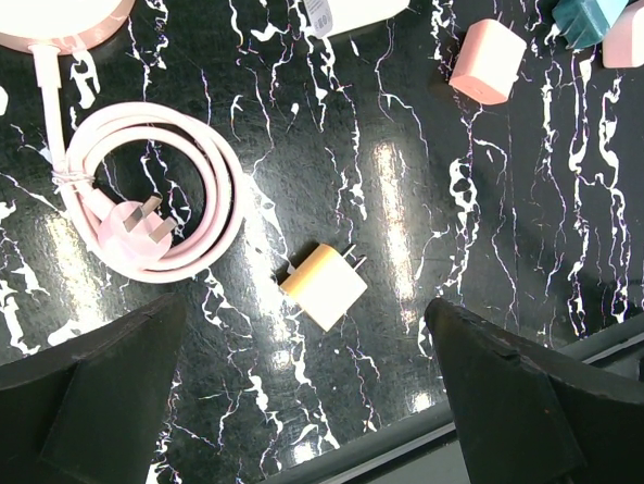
Which horizontal side of the robot's hand does the teal cube near <586, 13> occupy in the photo? Answer: right
Where is the tan cube plug near <326, 285> relative to the teal cube near <586, 13> in the image, left or right? Answer: left
Which way does the teal cube near <586, 13> have to go in the picture to reach the tan cube plug near <326, 285>? Up or down? Answer: down
